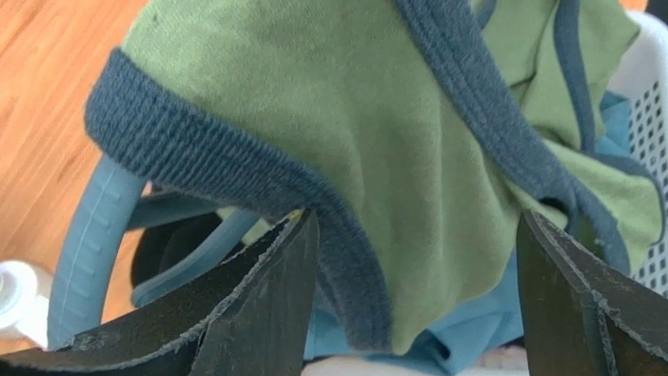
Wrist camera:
The forward distance from the fingertips along the approach axis to the trimmed shoulder at pixel (360, 86) is 1.6 centimeters.
Relative to my fingers, the trimmed shoulder at pixel (360, 86) is on my left.
